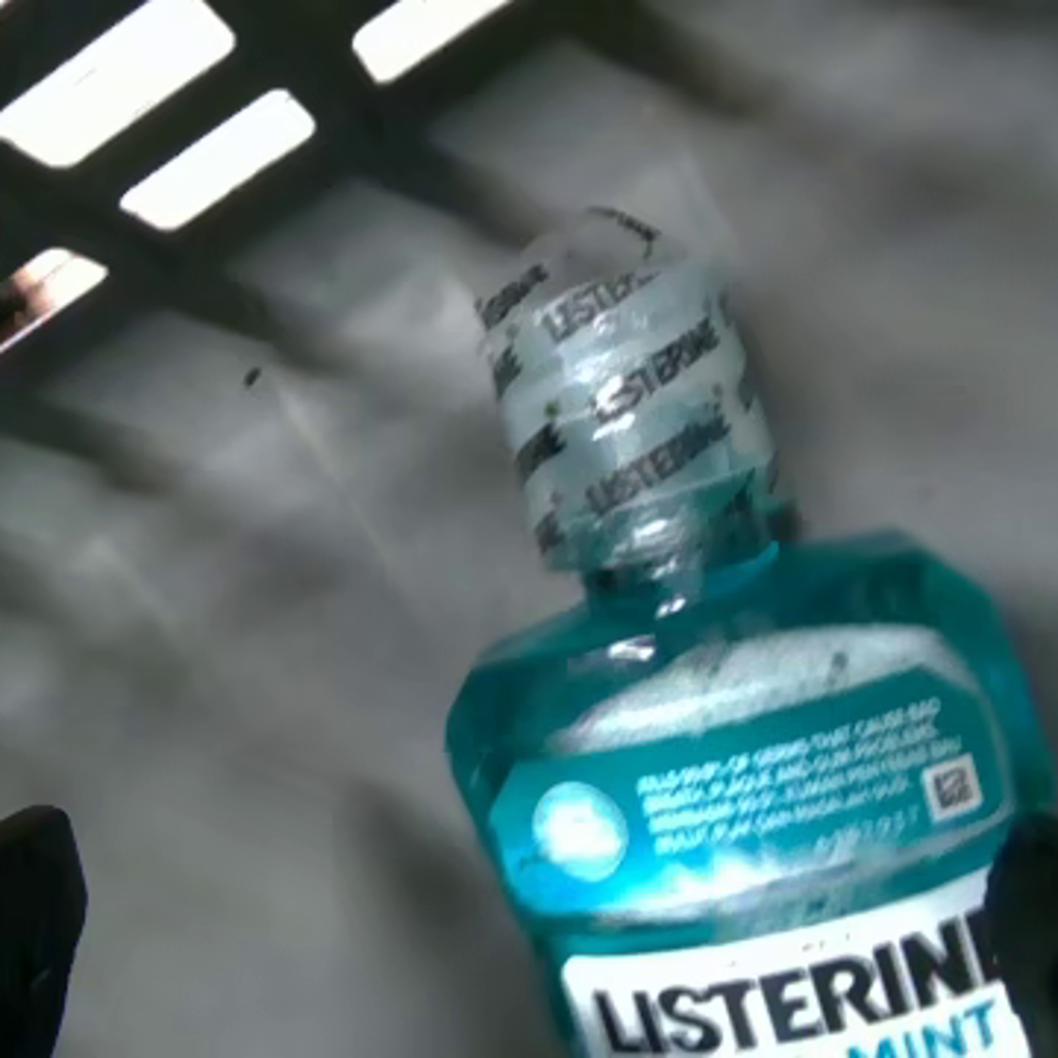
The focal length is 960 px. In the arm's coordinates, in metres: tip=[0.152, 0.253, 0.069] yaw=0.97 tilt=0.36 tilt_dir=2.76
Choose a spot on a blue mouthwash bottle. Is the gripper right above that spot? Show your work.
Blue mouthwash bottle: pixel (756, 739)
Going straight down, the gripper lands at: (530, 810)
Gap right in the image ~ 0.025 m
Gap up in the image ~ 0.010 m
Image right, in the arm's axes = (cos(yaw), sin(yaw)) = (cos(0.97), sin(0.97)) = (0.565, 0.825)
Image up, in the arm's axes = (-sin(yaw), cos(yaw)) = (-0.825, 0.565)
Move = gap right * image right + gap up * image up = 0.025 * (0.565, 0.825) + 0.010 * (-0.825, 0.565) = (0.006, 0.026) m
Target = tip + move = (0.152, 0.253) + (0.006, 0.026) = (0.158, 0.279) m
Distance to move = sqrt(0.006**2 + 0.026**2) = 0.027 m
Lined up (within 0.02 m)? 0.027 >= 0.02, so no
